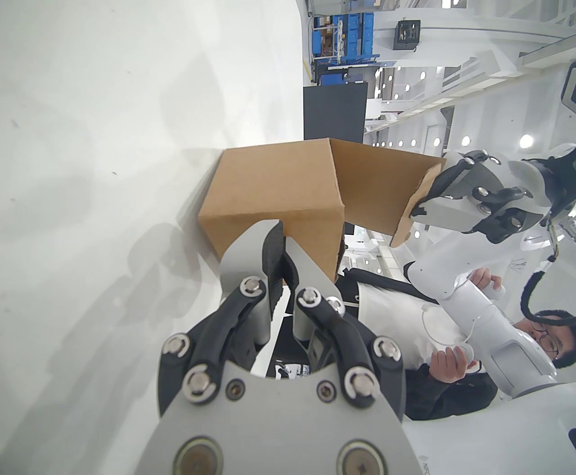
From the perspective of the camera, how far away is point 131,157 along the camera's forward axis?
0.302 feet

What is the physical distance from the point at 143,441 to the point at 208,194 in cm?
14.0

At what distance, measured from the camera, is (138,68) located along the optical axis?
0.091 metres

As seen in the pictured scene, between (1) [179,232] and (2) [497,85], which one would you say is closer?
(1) [179,232]

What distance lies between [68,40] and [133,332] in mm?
116

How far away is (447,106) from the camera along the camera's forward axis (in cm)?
546.9

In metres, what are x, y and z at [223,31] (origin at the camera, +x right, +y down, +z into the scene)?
(-0.045, -0.164, 0.158)

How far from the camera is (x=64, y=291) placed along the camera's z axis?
6.9 cm

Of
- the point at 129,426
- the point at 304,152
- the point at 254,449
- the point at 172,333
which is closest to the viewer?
the point at 254,449

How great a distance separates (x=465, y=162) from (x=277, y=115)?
255 millimetres

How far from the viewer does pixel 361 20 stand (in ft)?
16.196

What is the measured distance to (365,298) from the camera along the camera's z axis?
2.552 feet

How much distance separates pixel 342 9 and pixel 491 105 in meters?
4.105

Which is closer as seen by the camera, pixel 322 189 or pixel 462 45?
pixel 322 189

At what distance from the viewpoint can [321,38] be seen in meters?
5.242

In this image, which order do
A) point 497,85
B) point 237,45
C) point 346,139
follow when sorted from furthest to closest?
point 497,85
point 346,139
point 237,45

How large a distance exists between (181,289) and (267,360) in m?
0.254

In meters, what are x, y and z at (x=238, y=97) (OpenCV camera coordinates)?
(-0.039, -0.130, 0.191)

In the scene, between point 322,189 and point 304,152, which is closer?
point 322,189

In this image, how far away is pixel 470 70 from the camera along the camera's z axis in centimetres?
465.3

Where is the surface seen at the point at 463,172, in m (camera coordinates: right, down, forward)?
(0.151, -0.057, 0.170)

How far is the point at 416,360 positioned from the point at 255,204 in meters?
0.794

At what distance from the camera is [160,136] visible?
0.107 metres
